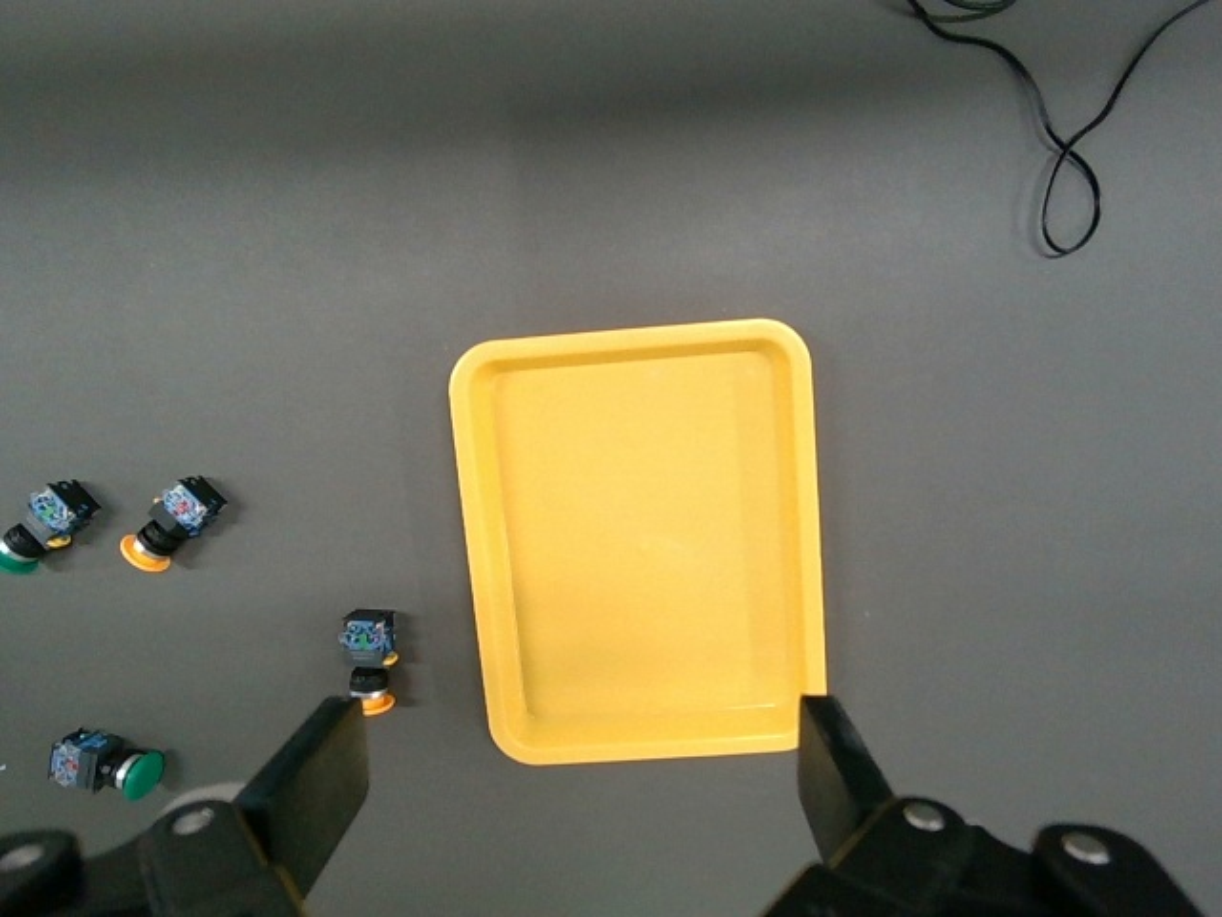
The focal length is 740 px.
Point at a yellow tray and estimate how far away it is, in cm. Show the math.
Location: (638, 459)
Edge pixels: (626, 331), (659, 757)
Apparent span = sqrt((659 - 626)^2 + (757 - 331)^2) = 427 px
True span ≈ 33.2 cm
Depth = focal length * true span / apparent span = 740 * 33.2 / 427 = 57.5 cm
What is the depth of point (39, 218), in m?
0.576
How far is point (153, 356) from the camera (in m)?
0.587
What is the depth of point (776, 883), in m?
0.625
